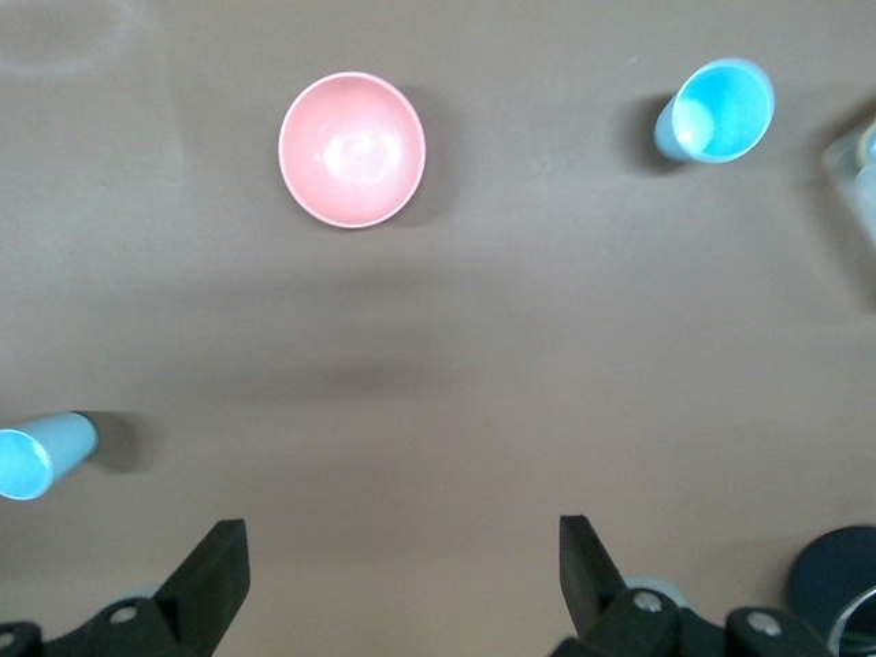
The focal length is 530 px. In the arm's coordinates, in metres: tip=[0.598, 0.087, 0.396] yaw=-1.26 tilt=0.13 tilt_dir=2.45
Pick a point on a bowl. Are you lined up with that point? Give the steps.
Bowl: at (351, 133)
Where the gripper would land: (468, 318)
Gap right in the image ≈ -0.112 m
Gap up in the image ≈ 0.184 m
Image right, in the arm's axes = (cos(yaw), sin(yaw)) = (cos(-1.26), sin(-1.26)) = (0.306, -0.952)
Image up, in the arm's axes = (-sin(yaw), cos(yaw)) = (0.952, 0.306)
Move = gap right × image right + gap up × image up = -0.112 × (0.306, -0.952) + 0.184 × (0.952, 0.306) = (0.141, 0.163) m
Goal = tip + move = (0.598, 0.087) + (0.141, 0.163) = (0.739, 0.250) m
Distance to move = √(0.141² + 0.163²) = 0.216 m
Lined up (within 0.02 m)? 0.216 ≥ 0.02, so no
